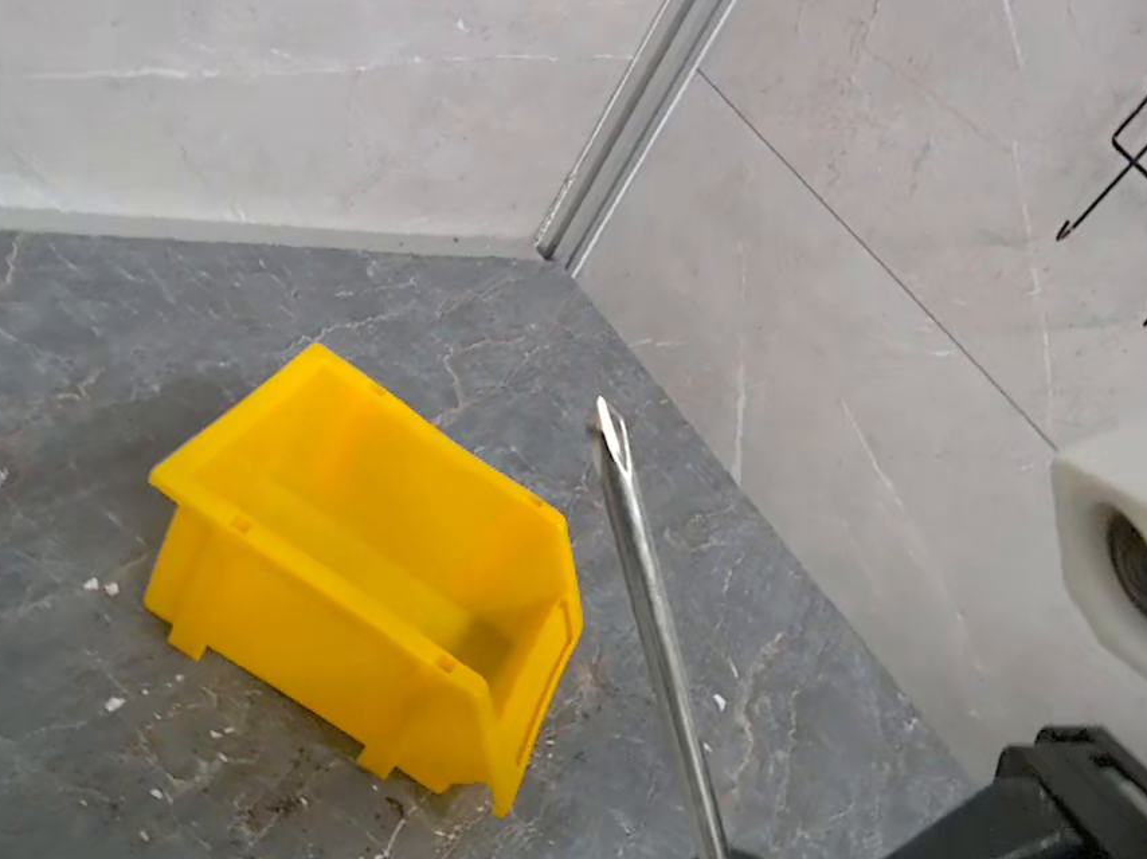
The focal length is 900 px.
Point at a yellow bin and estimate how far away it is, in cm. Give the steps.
Location: (318, 635)
Edge pixels: (176, 451), (555, 690)
Size in the image = sqrt((555 - 176)**2 + (690 - 451)**2) = 448 px
Actual size ~ 19.0 cm
Distance = focal length * actual size / size in the image = 900 * 19.0 / 448 = 38.2 cm
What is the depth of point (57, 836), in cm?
30.8
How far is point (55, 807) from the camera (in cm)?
31.4
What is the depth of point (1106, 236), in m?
0.59
